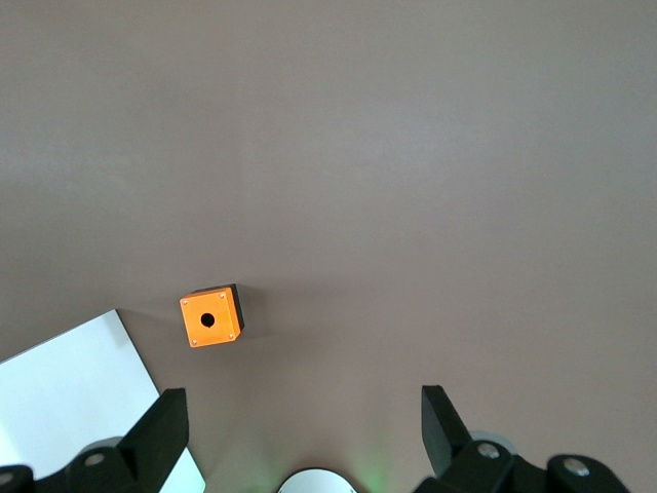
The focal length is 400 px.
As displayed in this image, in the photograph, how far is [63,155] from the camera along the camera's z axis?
2.091 ft

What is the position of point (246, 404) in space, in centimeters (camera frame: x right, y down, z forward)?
(-14.3, 26.7, 67.7)

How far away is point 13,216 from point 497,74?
80.9 centimetres

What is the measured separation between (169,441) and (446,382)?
0.606 m

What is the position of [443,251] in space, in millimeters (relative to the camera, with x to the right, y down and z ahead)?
(182, 5, 638)

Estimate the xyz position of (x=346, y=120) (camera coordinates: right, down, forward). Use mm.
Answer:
(24, -199, 619)

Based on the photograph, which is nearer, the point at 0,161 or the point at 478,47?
the point at 478,47

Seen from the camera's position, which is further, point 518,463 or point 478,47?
point 478,47

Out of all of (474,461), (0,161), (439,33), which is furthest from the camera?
(0,161)

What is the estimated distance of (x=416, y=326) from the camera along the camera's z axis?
2.142 ft

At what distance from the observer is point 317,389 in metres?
0.670

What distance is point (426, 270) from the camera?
25.27 inches

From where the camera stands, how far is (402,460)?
68.1 centimetres

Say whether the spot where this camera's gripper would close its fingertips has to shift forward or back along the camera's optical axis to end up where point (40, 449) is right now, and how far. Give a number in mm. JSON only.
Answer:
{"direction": "forward", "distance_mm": 259}

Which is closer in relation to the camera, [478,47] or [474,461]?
[474,461]

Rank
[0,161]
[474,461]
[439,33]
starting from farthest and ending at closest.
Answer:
1. [0,161]
2. [439,33]
3. [474,461]

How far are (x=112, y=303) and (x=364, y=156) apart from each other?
0.483 meters

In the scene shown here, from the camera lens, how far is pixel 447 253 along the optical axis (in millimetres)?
638

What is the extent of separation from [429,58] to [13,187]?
2.292 feet

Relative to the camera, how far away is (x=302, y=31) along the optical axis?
605 mm

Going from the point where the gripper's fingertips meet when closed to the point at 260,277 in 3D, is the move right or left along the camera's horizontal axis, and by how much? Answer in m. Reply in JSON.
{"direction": "left", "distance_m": 0.105}

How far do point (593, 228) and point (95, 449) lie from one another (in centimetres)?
71.3

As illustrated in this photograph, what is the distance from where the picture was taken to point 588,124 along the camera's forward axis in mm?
609

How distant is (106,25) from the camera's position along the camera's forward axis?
612mm

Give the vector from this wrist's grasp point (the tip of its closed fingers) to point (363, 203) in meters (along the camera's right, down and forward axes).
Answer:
(0.063, -0.130, 0.469)

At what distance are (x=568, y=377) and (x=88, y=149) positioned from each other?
34.28 inches

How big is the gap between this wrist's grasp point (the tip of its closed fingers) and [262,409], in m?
0.567
